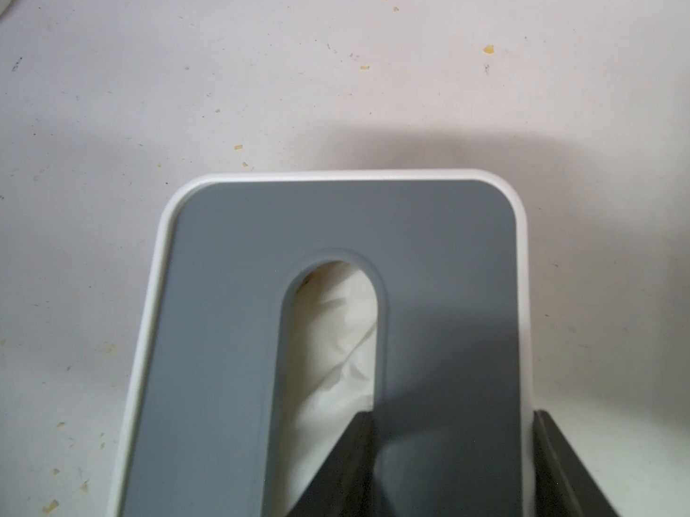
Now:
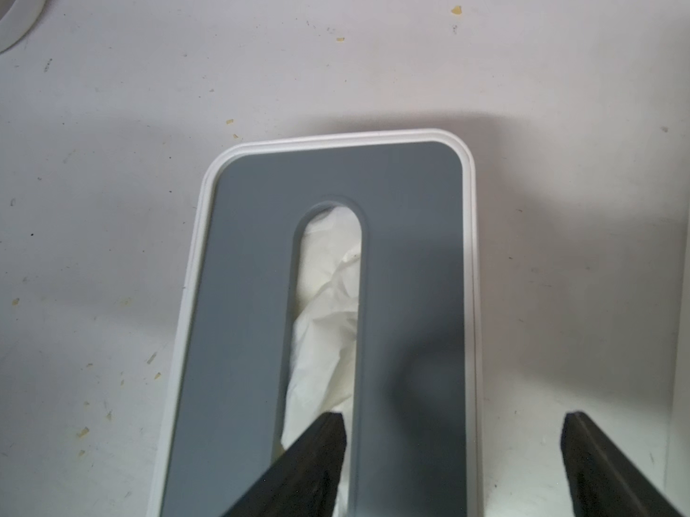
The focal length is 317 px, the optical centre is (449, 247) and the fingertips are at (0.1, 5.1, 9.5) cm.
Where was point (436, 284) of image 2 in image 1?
[482, 368]
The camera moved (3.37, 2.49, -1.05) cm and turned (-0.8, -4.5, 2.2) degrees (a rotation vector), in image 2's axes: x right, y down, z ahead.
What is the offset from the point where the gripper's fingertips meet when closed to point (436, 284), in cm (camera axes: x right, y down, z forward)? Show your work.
In image 1: (482, 368)
Lens distortion: small
Corrected for the turn = (482, 368) rotated by (0.8, 4.5, -2.2) degrees = (512, 363)
Disparity in y = 363 − 284 = 79 px
Pixels from centre = 363 − 247 = 116 px
Depth = (focal length × move down − pixels from centre × move ahead) ÷ disparity = (317 × 2.49 − 116 × (-1.05)) ÷ 79 = (789.33 − (-121.8)) ÷ 79 = 911.13 ÷ 79 = 11.5 cm
Right of the camera = (x − centre x) × depth ÷ focal length = (436 − 449) × 11.5 ÷ 317 = -0.5 cm
Down from the camera = (y − centre y) × depth ÷ focal length = (284 − 247) × 11.5 ÷ 317 = 1.3 cm
From the fingertips = (right, down, depth) − fingertips = (-0.5, 1.3, 11.5) − (0.1, 5.1, 9.5) = (-0.6, -3.8, 2.0) cm
Would the fingertips close on that exact spot? no
